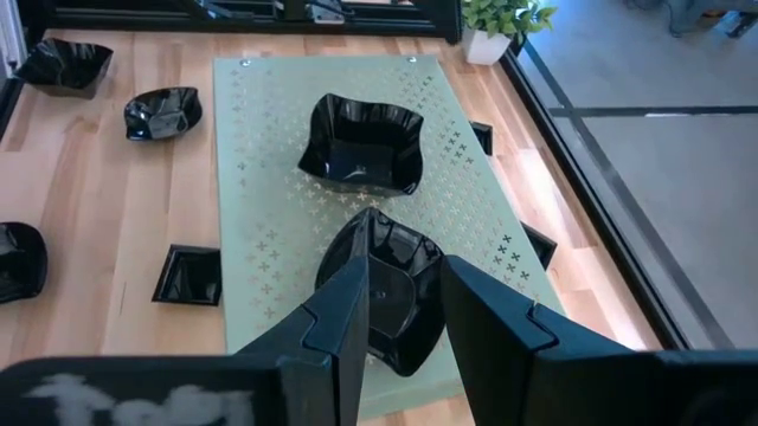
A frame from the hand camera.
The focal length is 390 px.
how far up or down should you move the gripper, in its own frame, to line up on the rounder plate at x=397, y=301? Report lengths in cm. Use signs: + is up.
-8.0
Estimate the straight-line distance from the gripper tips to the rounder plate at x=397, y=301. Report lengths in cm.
13.5
